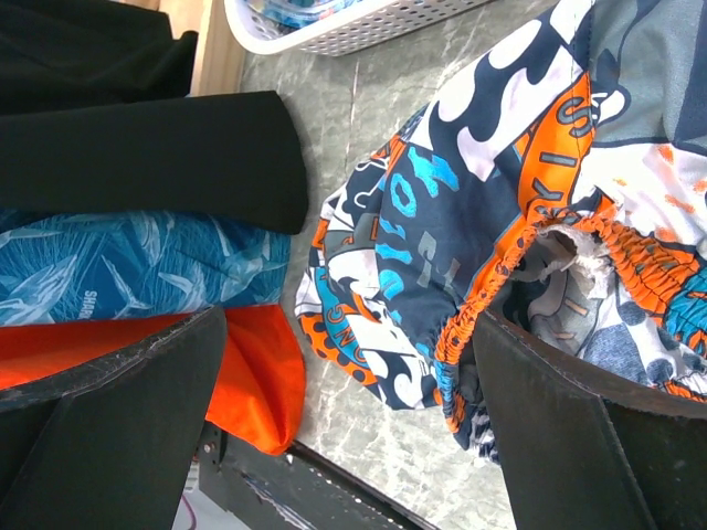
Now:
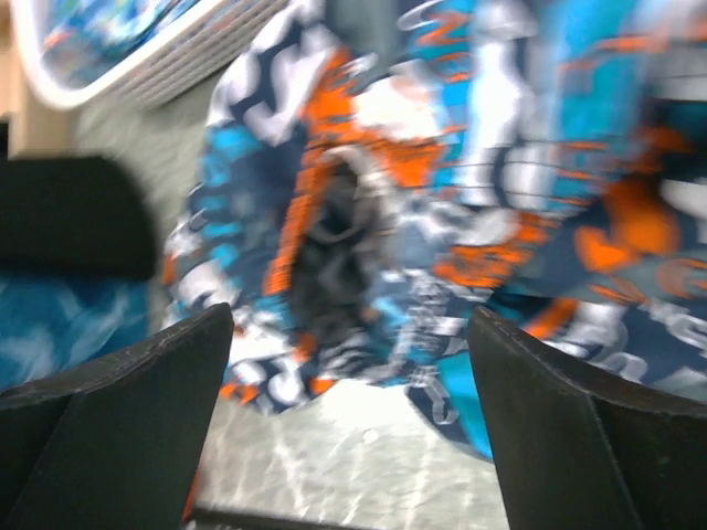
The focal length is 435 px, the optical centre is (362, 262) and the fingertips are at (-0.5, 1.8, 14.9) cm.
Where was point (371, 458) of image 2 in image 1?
[474, 481]
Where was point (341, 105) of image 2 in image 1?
[573, 144]
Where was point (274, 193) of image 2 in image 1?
[463, 244]
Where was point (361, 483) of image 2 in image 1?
[458, 497]
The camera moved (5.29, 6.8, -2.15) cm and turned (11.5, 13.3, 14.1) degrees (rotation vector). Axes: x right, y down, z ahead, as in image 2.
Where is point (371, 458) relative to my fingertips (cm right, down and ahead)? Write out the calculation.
In image 1: (474, 481)
Lens distortion: small
Without the rotation = (474, 481) rotated by (-11.5, -13.3, -14.1) degrees = (443, 563)
Parallax in y = 563 - 458 = 105 px
Pixels from centre = 563 - 262 = 301 px
Depth = (focal length * move down - pixels from centre * move ahead) / parallax = (435 * 6.8 - 301 * (-2.15)) / 105 = (2958 - (-647.15)) / 105 = 3605.15 / 105 = 34.3 cm
Right of the camera = (x - centre x) * depth / focal length = (371 - 362) * 34.3 / 435 = 0.7 cm
Down from the camera = (y - centre y) * depth / focal length = (458 - 262) * 34.3 / 435 = 15.5 cm
From the fingertips = (right, down, depth) - fingertips = (0.7, 15.5, 34.3) - (-0.5, 1.8, 14.9) = (1.2, 13.7, 19.4) cm
Would the fingertips close on that exact spot? no
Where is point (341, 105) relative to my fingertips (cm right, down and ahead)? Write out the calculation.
In image 1: (573, 144)
Lens distortion: small
Without the rotation = (573, 144) rotated by (-11.5, -13.3, -14.1) degrees = (434, 208)
Parallax in y = 208 - 105 = 103 px
Pixels from centre = 208 - 262 = -54 px
Depth = (focal length * move down - pixels from centre * move ahead) / parallax = (435 * 6.8 - (-54) * (-2.15)) / 103 = (2958 - 116.1) / 103 = 2841.9 / 103 = 27.6 cm
Right of the camera = (x - centre x) * depth / focal length = (341 - 362) * 27.6 / 435 = -1.3 cm
Down from the camera = (y - centre y) * depth / focal length = (105 - 262) * 27.6 / 435 = -10.0 cm
From the fingertips = (right, down, depth) - fingertips = (-1.3, -10.0, 27.6) - (-0.5, 1.8, 14.9) = (-0.8, -11.8, 12.7) cm
Would the fingertips close on that exact spot? no
